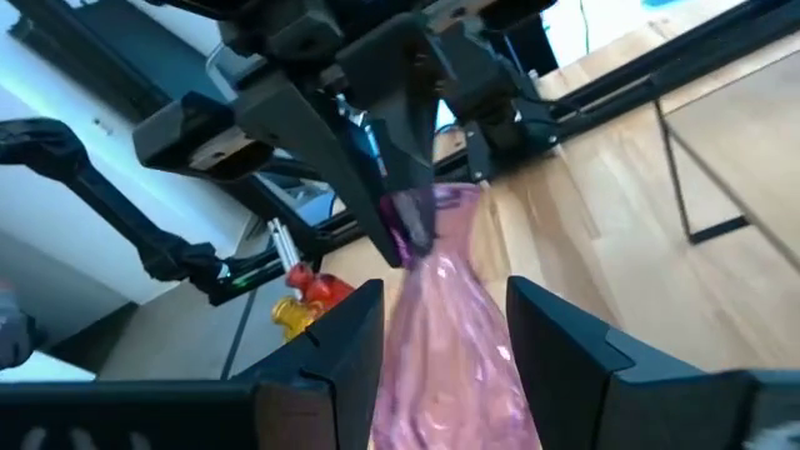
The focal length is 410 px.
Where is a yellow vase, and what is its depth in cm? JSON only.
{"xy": [293, 316], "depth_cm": 43.4}
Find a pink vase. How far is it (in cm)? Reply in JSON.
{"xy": [451, 405], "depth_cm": 13.3}
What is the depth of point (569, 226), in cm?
44.9
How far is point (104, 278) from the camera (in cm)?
323.5
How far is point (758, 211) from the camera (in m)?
0.203
